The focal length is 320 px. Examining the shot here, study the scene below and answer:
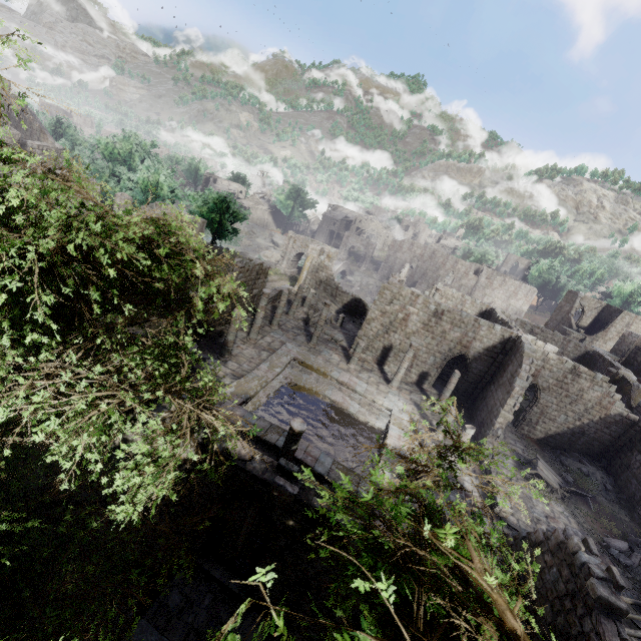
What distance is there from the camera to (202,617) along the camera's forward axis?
28.8 feet

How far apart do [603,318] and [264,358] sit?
4412 cm

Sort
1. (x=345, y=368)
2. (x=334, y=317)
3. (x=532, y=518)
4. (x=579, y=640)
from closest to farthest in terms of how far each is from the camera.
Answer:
1. (x=579, y=640)
2. (x=532, y=518)
3. (x=345, y=368)
4. (x=334, y=317)

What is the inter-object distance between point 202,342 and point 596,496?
26864 mm

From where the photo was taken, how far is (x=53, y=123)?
2088 inches

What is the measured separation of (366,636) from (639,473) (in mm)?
28916

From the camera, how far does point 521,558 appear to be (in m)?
12.4

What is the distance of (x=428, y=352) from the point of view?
83.8 feet

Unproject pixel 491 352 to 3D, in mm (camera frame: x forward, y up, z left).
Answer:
(24000, -2362, -12788)

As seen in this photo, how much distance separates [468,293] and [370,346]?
164ft

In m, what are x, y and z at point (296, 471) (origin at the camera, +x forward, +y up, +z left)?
(8.02, -3.77, 0.59)

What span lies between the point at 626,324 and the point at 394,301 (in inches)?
1196

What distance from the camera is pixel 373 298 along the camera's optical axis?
6300cm

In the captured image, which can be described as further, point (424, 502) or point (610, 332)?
point (610, 332)

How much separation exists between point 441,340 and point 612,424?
42.0 ft

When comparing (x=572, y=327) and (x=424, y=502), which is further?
(x=572, y=327)

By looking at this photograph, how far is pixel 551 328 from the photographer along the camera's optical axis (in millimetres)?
40969

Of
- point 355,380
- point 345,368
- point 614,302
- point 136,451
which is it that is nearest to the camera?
point 136,451

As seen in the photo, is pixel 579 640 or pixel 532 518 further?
pixel 532 518

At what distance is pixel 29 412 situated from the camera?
13.1 feet

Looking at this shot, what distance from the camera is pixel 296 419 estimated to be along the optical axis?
1094cm

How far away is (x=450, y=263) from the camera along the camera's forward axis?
2692 inches

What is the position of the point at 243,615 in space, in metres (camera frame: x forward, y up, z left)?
(9.12, -8.40, 2.18)
